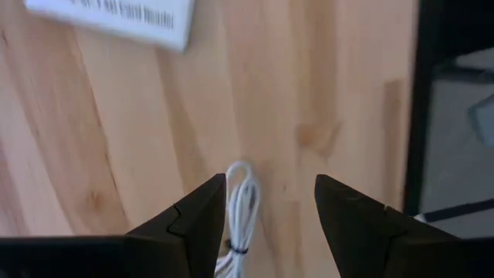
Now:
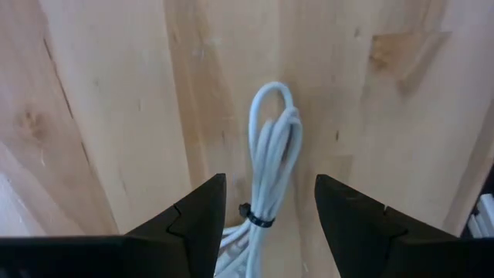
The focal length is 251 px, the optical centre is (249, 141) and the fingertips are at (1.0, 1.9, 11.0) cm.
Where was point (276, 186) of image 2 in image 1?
[247, 225]
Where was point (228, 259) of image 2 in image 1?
out of view
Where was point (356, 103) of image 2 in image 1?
[293, 167]
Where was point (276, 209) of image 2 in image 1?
[249, 240]
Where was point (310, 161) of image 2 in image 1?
[270, 208]
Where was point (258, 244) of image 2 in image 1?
[240, 266]
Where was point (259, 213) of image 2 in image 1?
[237, 244]
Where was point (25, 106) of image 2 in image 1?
[91, 190]
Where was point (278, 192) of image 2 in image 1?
[249, 229]
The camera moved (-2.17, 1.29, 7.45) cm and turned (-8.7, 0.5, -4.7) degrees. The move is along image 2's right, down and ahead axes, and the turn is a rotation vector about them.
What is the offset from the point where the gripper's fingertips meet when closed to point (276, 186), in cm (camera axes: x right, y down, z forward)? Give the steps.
Same point in image 1: (247, 225)
Lens distortion: small
Without the rotation = (247, 225) rotated by (8.7, -0.5, 4.7) degrees = (240, 184)
Shift in x = 240 − 276 = -36 px
Pixels from centre = 240 − 249 = -9 px
Depth = (focal length × move right − pixels from centre × move ahead) ÷ shift = (251 × (-2.17) − (-9) × 7.45) ÷ (-36) = (-544.67 − (-67.05)) ÷ (-36) = -477.62 ÷ (-36) = 13.3 cm
Right of the camera = (x − centre x) × depth ÷ focal length = (276 − 249) × 13.3 ÷ 251 = 1.4 cm
Down from the camera = (y − centre y) × depth ÷ focal length = (186 − 141) × 13.3 ÷ 251 = 2.4 cm
Offset = (right, down, depth) − fingertips = (1.4, 2.4, 13.3) − (1.0, 1.9, 11.0) = (0.4, 0.5, 2.3) cm
Is that point where the fingertips would close? no
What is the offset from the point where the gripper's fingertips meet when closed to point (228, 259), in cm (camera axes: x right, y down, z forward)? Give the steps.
Same point in image 1: out of view, so can't triangulate
Depth ≈ 14.9 cm
Right of the camera = (x − centre x) × depth ÷ focal length = (228 − 249) × 14.9 ÷ 251 = -1.2 cm
Down from the camera = (y − centre y) × depth ÷ focal length = (259 − 141) × 14.9 ÷ 251 = 7.0 cm
Offset = (right, down, depth) − fingertips = (-1.2, 7.0, 14.9) − (1.0, 1.9, 11.0) = (-2.2, 5.1, 3.9) cm
Is that point where the fingertips would close? no
